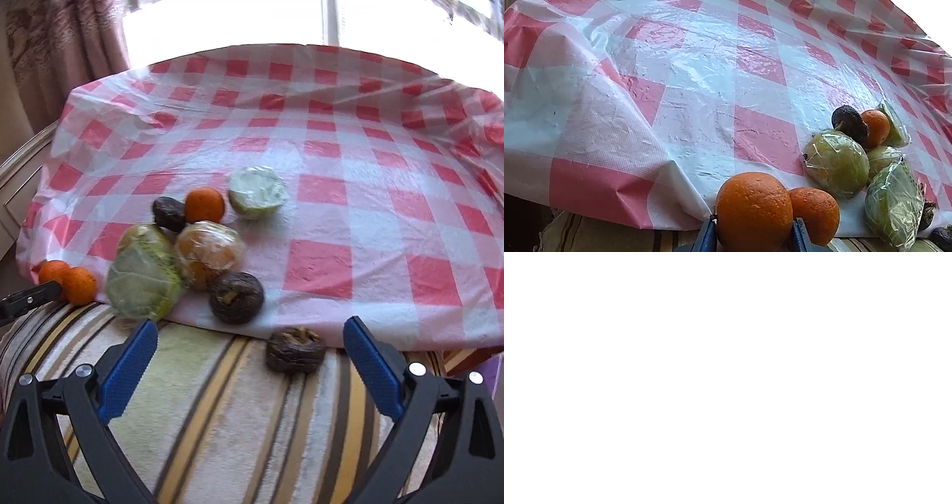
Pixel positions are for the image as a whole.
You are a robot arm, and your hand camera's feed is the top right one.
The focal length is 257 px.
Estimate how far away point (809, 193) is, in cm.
13.8
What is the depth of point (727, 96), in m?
0.204
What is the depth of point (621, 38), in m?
0.192
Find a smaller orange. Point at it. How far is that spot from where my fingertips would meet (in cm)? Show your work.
Where the fingertips would meet: pixel (754, 230), depth: about 13.1 cm
Smaller orange: pixel (817, 214), depth: about 13.0 cm
Ahead = object depth - fingertip depth = 13.0 - 13.1 = -0.1 cm
Right of the fingertips: about 3.3 cm
Down from the fingertips: about -0.8 cm
Total distance = sqrt(ahead^2 + right^2 + down^2) = sqrt((-0.1)^2 + 3.3^2 + (-0.8)^2) = 3.4 cm
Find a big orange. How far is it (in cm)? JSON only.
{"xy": [754, 214], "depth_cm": 10.7}
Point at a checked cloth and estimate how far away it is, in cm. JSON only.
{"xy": [686, 61], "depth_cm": 21.0}
